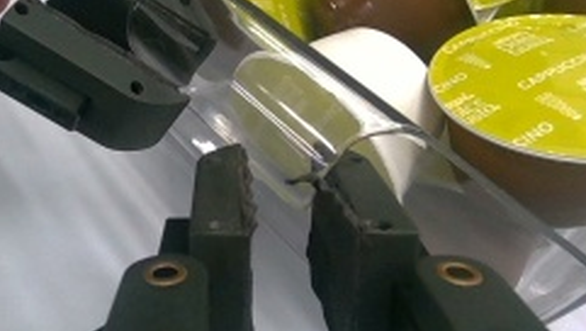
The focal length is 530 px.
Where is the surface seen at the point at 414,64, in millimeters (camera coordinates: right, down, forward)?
(23, -20, 107)

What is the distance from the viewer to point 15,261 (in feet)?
0.600

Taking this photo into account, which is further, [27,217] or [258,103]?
[27,217]

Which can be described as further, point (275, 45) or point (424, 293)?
point (275, 45)

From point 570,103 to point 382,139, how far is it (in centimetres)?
3.1

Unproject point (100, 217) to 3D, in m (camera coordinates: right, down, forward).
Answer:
(-0.073, 0.020, 0.194)

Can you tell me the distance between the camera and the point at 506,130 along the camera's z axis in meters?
0.090

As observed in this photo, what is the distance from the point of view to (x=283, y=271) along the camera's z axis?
0.185 metres

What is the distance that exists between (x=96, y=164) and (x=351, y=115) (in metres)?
0.144

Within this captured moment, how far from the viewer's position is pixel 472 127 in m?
0.092

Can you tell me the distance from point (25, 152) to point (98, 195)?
41 mm

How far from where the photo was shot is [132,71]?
0.093 meters

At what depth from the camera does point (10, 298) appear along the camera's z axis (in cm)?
17.6

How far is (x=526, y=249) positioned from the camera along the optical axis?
86mm

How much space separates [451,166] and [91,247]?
143 mm

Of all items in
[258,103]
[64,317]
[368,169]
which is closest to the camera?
[368,169]

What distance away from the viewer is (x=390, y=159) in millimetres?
94
